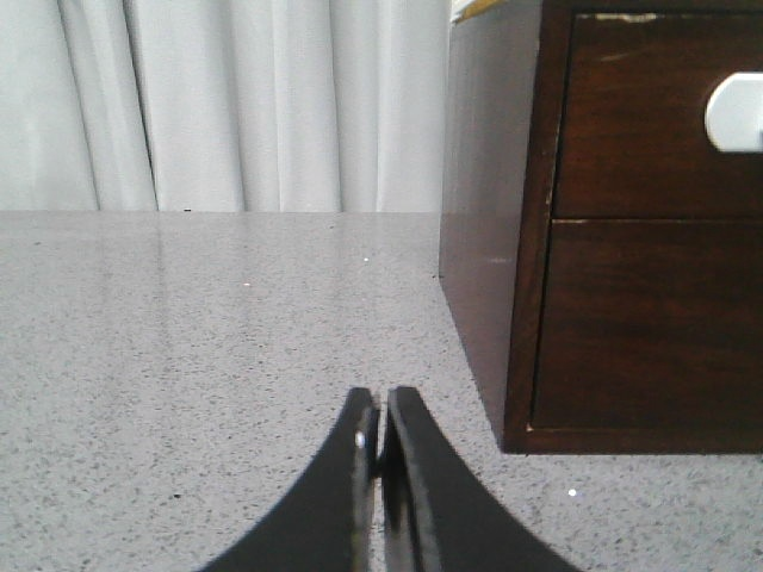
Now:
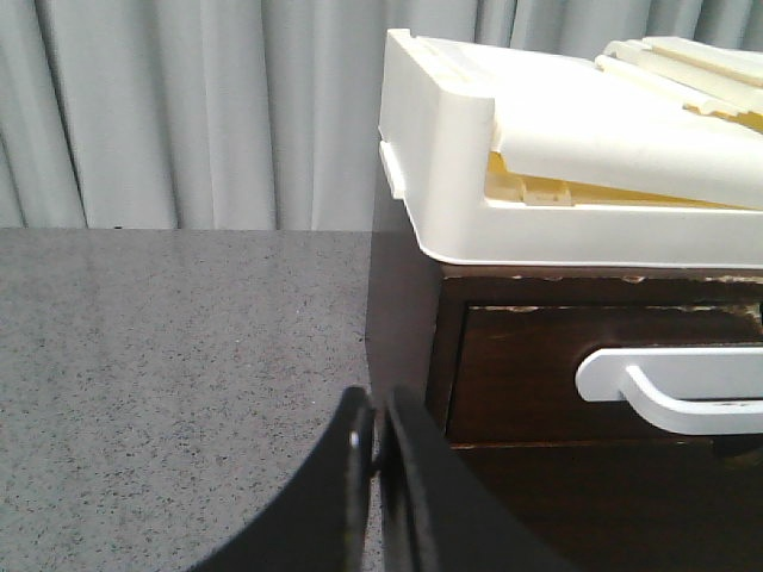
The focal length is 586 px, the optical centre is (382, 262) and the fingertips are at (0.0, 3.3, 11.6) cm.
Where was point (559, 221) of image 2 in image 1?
out of view
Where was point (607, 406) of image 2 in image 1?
[747, 163]
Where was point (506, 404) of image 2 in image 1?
[622, 160]
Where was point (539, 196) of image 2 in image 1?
out of view
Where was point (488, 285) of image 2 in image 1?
out of view
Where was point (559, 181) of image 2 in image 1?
out of view
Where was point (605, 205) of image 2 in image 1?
out of view
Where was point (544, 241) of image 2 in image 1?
out of view
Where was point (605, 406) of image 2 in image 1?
[744, 163]
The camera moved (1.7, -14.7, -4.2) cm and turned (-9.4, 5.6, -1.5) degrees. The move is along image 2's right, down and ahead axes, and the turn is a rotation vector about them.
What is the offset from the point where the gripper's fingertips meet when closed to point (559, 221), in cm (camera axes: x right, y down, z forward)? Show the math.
Same point in image 1: out of view, so can't triangulate
Estimated depth ≈ 25.0 cm
Right of the camera = (x − centre x) × depth ÷ focal length = (559 − 382) × 25.0 ÷ 586 = 7.6 cm
Down from the camera = (y − centre y) × depth ÷ focal length = (221 − 262) × 25.0 ÷ 586 = -1.7 cm
Offset = (right, down, depth) − fingertips = (7.6, -1.7, 25.0) − (0.0, 3.3, 11.6) = (7.6, -5.0, 13.4) cm
Would the fingertips close on that exact spot? no
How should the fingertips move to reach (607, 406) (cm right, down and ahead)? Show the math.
Same point in image 1: (747, 163)
Lens distortion: small
Corrected for the turn = (747, 163) rotated by (9.4, -5.6, 1.5) degrees = (688, 78)
Disparity in y = 78 − 406 = -328 px
Pixels from centre = 78 − 262 = -184 px
Depth = (focal length × move down − pixels from centre × move ahead) ÷ disparity = (586 × (-14.7) − (-184) × (-4.2)) ÷ (-328) = (-8614.2 − 772.8) ÷ (-328) = -9387 ÷ (-328) = 28.6 cm
Right of the camera = (x − centre x) × depth ÷ focal length = (607 − 382) × 28.6 ÷ 586 = 11.0 cm
Down from the camera = (y − centre y) × depth ÷ focal length = (406 − 262) × 28.6 ÷ 586 = 7.0 cm
Offset = (right, down, depth) − fingertips = (11.0, 7.0, 28.6) − (0.0, 3.3, 11.6) = (11.0, 3.7, 17.0) cm
Would the fingertips close on that exact spot? no
